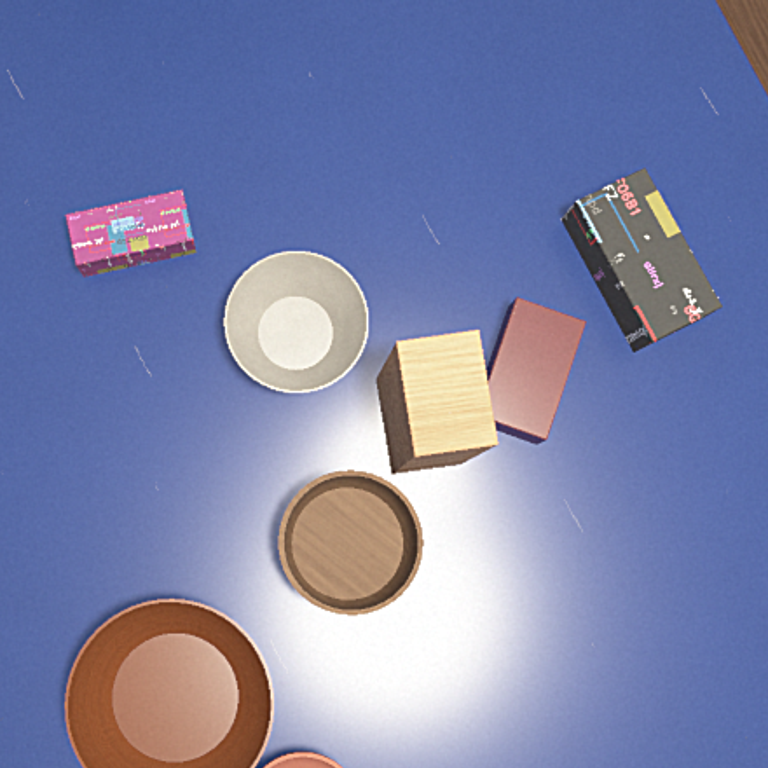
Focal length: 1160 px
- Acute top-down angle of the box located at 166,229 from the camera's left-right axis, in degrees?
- Approx. 13°.
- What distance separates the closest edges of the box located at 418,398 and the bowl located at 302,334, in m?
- Approx. 0.018 m.
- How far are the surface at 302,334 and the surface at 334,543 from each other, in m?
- Approx. 0.158 m.
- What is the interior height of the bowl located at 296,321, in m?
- Approx. 0.041 m.
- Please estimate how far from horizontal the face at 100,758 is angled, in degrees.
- Approx. 64°.
